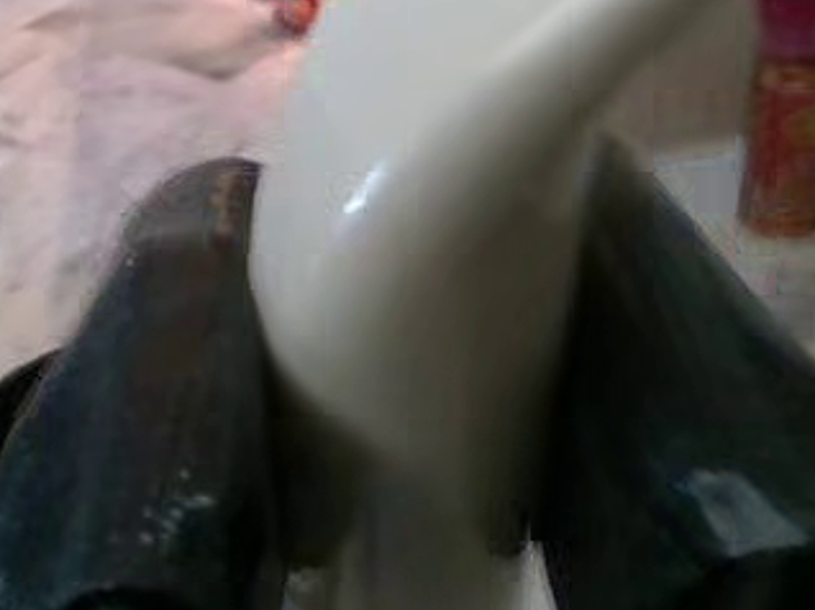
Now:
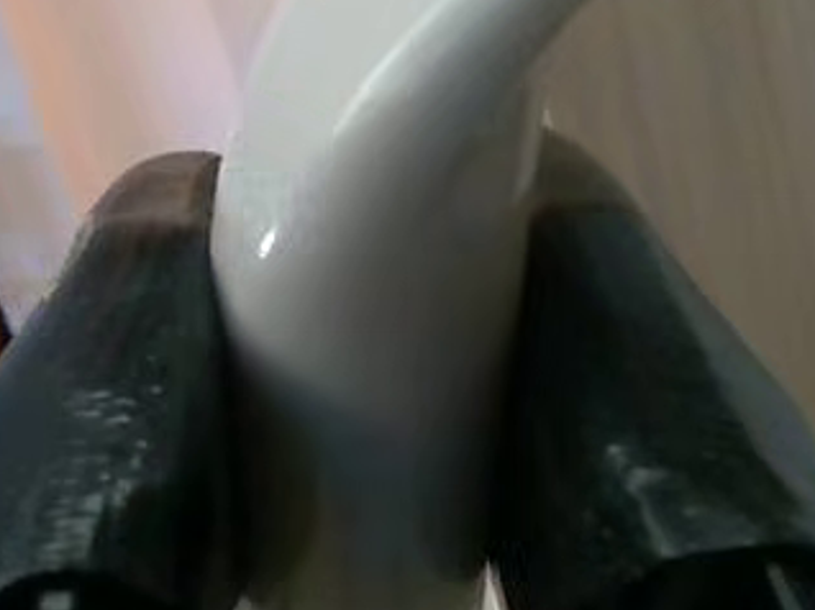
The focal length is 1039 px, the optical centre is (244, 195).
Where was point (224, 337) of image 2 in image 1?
on the gripper
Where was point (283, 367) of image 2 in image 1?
moved
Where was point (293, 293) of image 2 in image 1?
moved
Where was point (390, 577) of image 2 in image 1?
on the gripper
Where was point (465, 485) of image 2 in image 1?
on the gripper
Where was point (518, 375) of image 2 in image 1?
on the gripper
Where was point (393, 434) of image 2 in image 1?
on the gripper
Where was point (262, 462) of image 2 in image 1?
on the gripper
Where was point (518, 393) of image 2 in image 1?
on the gripper
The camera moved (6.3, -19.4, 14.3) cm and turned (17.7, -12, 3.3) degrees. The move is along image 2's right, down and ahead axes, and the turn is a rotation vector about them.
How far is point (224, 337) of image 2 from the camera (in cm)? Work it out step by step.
Same point in image 1: it moves with the camera, so can't triangulate
Estimated depth: about 7.0 cm
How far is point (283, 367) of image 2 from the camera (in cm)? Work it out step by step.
Same point in image 1: it moved, so can't triangulate
Estimated depth: about 6.7 cm
